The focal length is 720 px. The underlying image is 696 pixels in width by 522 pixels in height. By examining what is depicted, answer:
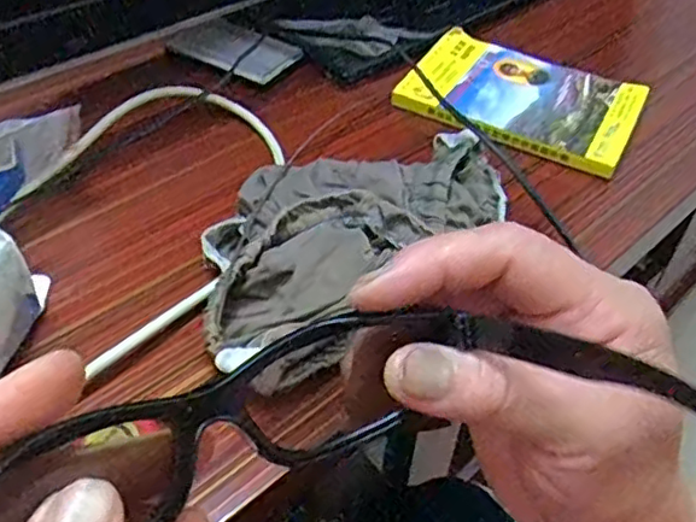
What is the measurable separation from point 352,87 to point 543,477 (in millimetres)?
455

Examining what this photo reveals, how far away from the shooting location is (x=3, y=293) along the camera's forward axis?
1.221ft

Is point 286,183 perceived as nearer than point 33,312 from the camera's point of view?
No

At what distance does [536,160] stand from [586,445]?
15.67 inches

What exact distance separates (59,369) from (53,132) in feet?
1.07

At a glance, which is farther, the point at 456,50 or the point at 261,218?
the point at 456,50

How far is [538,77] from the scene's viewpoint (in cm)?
63.6

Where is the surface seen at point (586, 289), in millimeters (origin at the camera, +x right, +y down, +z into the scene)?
(71, 9, 210)

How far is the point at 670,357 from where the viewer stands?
208 mm

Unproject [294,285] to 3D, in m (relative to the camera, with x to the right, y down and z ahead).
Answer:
(-0.030, 0.014, 0.411)

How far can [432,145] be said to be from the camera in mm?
532

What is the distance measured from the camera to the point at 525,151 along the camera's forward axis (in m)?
0.57

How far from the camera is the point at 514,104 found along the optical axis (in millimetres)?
595

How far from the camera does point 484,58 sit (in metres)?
0.65

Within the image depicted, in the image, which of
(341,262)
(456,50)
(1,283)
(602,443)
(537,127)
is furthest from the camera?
(456,50)

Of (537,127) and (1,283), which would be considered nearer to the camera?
(1,283)

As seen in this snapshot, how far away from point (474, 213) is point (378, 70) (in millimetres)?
207

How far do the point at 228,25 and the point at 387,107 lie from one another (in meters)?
0.17

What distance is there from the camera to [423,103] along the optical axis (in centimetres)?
59.0

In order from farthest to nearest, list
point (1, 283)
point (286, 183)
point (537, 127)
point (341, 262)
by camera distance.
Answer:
point (537, 127) → point (286, 183) → point (341, 262) → point (1, 283)

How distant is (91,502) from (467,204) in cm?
33.3

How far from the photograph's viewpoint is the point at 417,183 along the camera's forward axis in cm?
47.0

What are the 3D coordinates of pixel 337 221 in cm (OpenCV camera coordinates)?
(-0.6, -2.4, 43.8)
